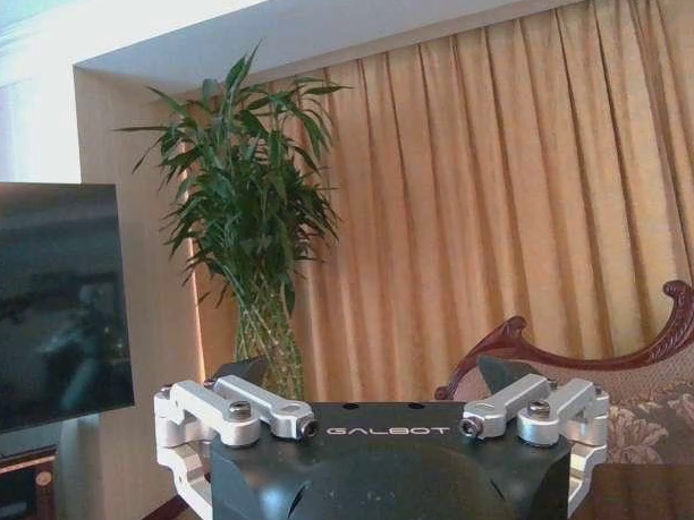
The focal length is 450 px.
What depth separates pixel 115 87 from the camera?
2300mm

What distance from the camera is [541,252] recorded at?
2172 mm

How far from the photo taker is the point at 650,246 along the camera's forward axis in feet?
6.585

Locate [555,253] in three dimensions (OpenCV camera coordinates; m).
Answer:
(1.012, -0.033, 2.156)

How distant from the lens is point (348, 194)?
2.482 m

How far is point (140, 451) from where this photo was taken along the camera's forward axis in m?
2.164

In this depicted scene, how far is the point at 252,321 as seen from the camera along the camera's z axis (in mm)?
1843

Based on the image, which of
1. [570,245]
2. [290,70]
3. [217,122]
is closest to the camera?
[217,122]

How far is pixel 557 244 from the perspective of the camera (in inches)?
85.03

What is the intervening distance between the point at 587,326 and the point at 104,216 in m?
2.240

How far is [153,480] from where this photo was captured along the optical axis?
7.284 feet

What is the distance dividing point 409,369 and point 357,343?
311mm

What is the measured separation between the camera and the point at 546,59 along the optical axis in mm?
2204

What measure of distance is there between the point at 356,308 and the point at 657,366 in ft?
4.528

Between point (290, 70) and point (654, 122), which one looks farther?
point (290, 70)

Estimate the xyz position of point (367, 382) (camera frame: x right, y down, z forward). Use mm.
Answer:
(114, 663, 2417)

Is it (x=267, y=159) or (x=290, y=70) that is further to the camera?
(x=290, y=70)

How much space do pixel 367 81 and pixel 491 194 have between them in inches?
36.68

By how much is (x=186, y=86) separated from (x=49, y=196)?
1033mm

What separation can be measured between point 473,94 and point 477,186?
480 mm

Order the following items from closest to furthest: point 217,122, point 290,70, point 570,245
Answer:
1. point 217,122
2. point 570,245
3. point 290,70

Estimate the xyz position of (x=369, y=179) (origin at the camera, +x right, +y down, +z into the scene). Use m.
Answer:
(0.121, -0.442, 2.451)

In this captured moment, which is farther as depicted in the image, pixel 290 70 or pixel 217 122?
pixel 290 70
